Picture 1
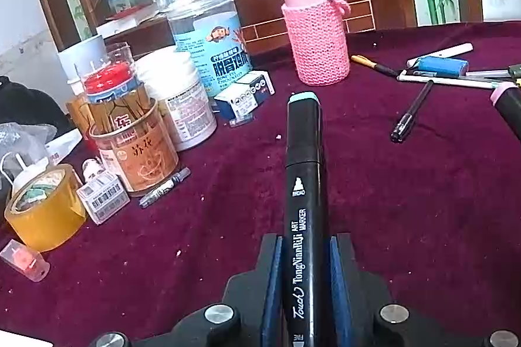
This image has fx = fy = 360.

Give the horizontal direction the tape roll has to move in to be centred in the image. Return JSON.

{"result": "right"}

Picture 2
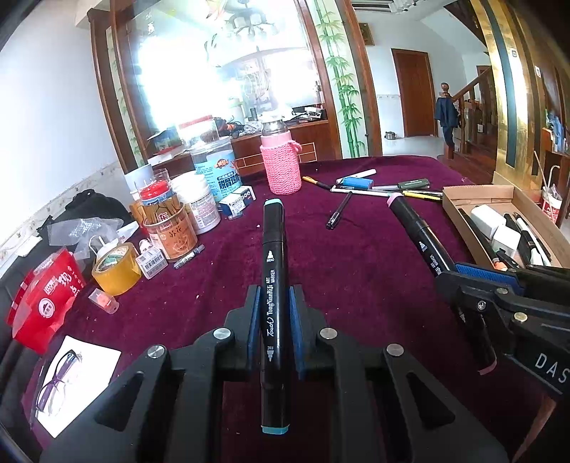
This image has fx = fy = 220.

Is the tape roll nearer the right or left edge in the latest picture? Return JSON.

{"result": "left"}

